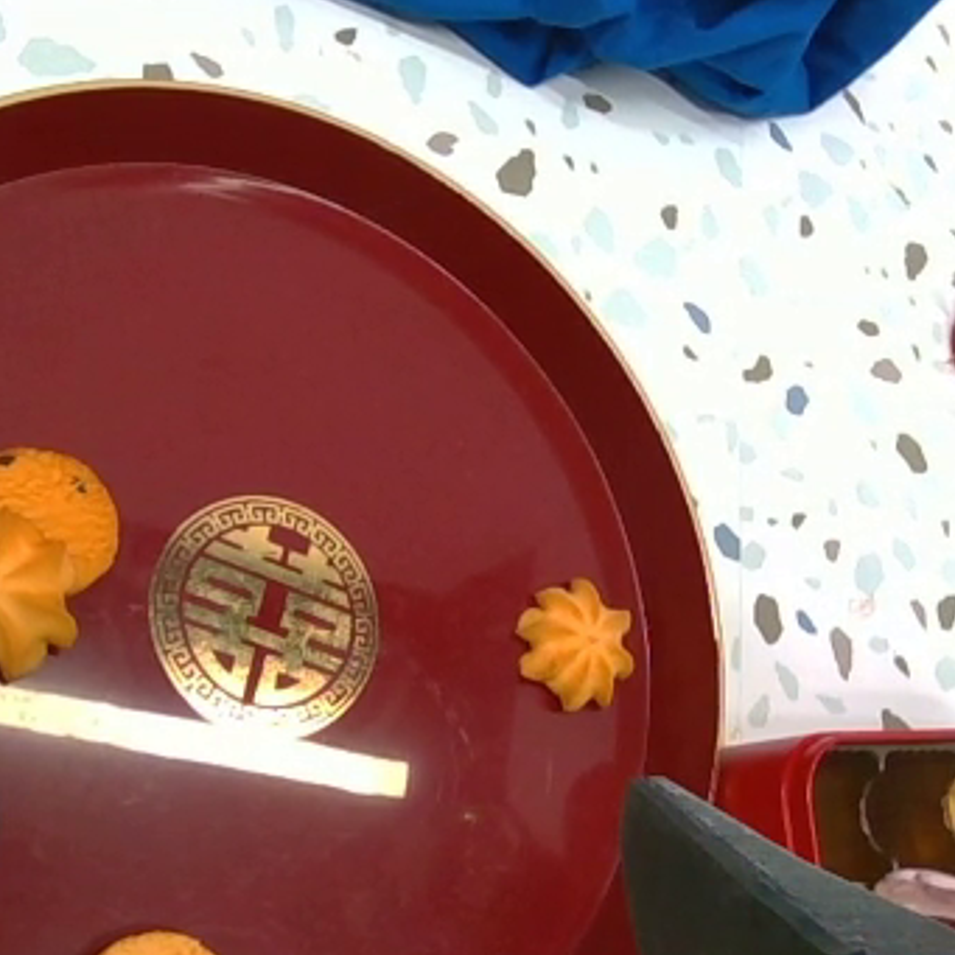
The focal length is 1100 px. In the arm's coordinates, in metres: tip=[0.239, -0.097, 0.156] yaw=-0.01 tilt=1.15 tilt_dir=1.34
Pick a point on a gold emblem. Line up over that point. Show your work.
Gold emblem: pixel (264, 611)
Going straight down, the gripper lands at: (71, 854)
Error right in the image ≈ 0.050 m
Error up in the image ≈ 0.069 m
Image right, in the arm's axes = (cos(yaw), sin(yaw)) = (cos(-0.01), sin(-0.01)) = (1.000, -0.010)
Image up, in the arm's axes = (-sin(yaw), cos(yaw)) = (0.010, 1.000)
Move = error right × image right + error up × image up = 0.050 × (1.000, -0.010) + 0.069 × (0.010, 1.000) = (0.051, 0.069) m
Target = tip + move = (0.239, -0.097) + (0.051, 0.069) = (0.290, -0.028) m
Distance to move = √(0.051² + 0.069²) = 0.086 m
Lined up to begin with (within 0.02 m)? 0.086 ≥ 0.02, so no
